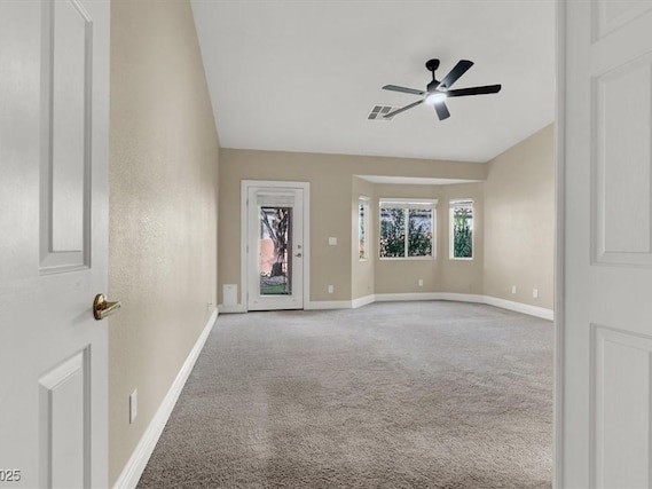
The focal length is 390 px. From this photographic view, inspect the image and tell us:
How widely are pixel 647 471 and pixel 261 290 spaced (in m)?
5.63

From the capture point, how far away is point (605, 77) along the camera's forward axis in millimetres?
1119

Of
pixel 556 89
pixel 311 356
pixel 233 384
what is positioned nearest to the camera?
pixel 556 89

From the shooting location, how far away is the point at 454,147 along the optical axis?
659cm

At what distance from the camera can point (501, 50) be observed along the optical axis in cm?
417

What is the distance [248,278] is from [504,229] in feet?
15.0

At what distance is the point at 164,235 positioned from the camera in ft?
7.67

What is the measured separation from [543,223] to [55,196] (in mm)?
6501

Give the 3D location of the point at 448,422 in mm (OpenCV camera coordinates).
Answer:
(735, 1065, 2320)

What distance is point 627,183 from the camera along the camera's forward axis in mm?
1062

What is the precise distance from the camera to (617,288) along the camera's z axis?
3.52 ft

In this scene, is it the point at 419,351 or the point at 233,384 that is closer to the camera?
the point at 233,384

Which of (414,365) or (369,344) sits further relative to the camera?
(369,344)

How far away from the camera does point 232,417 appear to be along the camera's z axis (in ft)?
7.74

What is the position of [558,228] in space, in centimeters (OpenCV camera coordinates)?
(77, -5, 128)

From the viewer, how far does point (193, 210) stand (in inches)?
139

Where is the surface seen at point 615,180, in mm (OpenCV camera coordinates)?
(814, -180, 1092)

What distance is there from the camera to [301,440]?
208cm

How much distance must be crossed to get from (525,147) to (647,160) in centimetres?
598

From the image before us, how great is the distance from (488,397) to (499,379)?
465mm

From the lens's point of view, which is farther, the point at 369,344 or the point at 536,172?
the point at 536,172

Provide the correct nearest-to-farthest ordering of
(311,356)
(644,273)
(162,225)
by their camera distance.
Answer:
(644,273) → (162,225) → (311,356)

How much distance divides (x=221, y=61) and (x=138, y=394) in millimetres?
3656
